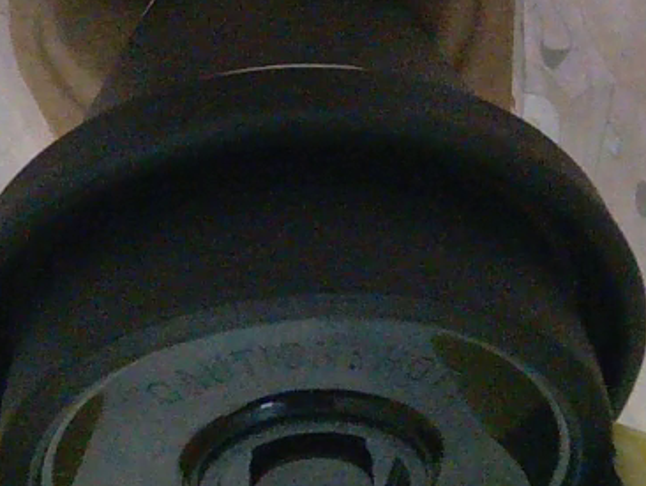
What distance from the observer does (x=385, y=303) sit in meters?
0.062

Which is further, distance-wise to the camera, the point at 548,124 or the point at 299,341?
the point at 548,124

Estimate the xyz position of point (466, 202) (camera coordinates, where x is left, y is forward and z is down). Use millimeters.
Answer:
(-15, 74, -4)

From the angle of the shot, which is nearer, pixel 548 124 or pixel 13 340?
pixel 13 340

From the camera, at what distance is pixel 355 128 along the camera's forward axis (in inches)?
2.65

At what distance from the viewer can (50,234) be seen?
0.232 feet

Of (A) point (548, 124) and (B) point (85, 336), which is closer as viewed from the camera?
(B) point (85, 336)

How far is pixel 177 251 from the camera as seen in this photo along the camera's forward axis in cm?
6.5

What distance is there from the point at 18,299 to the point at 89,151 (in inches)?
0.78

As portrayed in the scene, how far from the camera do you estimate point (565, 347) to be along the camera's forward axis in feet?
0.227

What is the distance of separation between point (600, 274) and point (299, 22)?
0.168 ft

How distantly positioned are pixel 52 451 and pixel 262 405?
2.3 centimetres

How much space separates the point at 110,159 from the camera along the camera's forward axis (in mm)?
67

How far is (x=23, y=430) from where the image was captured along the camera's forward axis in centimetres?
6.9

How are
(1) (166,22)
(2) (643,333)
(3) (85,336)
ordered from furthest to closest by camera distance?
(1) (166,22), (2) (643,333), (3) (85,336)

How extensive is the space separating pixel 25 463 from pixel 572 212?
0.209ft

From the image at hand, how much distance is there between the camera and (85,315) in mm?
66

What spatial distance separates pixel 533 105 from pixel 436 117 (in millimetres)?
86

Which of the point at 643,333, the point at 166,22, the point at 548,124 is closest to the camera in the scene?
the point at 643,333

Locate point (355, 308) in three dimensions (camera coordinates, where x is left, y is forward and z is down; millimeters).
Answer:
(-3, 62, 6)

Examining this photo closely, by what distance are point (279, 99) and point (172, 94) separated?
0.039 ft

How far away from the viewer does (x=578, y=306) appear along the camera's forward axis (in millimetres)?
85

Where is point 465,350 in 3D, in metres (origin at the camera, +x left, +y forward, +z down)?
(-0.014, 0.068, 0.010)
